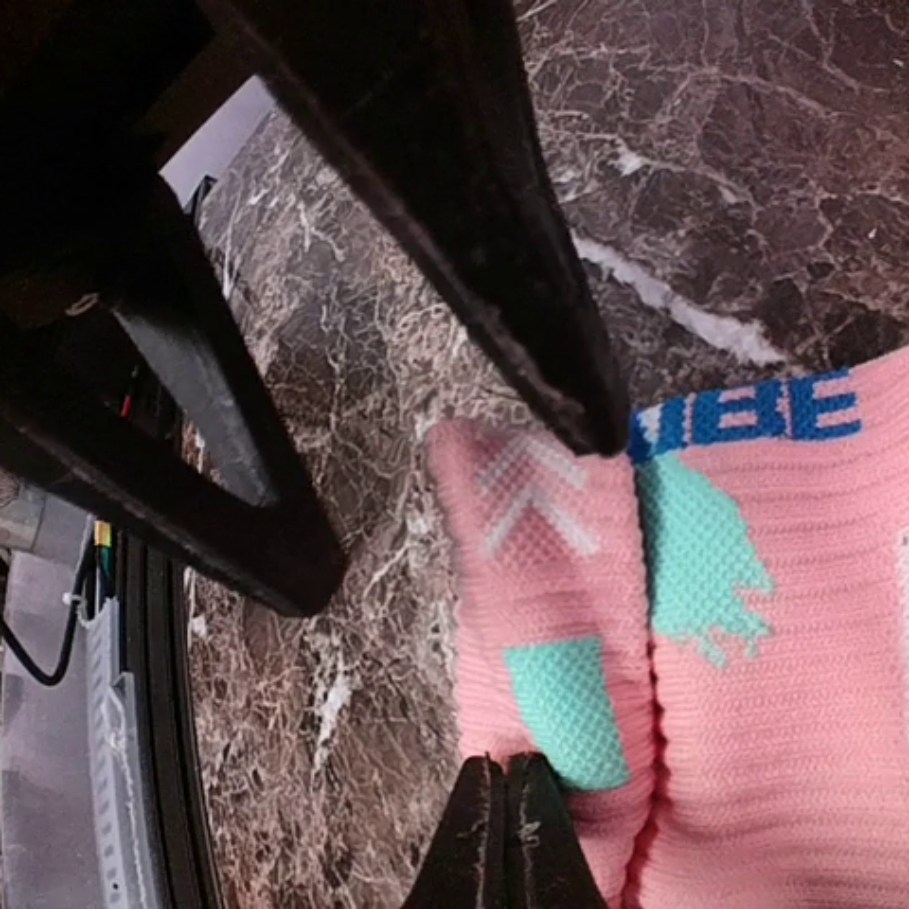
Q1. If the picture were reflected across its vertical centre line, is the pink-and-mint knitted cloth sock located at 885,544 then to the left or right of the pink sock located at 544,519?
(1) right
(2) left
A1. (2) left

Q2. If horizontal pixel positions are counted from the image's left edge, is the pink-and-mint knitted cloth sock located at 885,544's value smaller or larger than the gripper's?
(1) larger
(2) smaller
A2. (1) larger

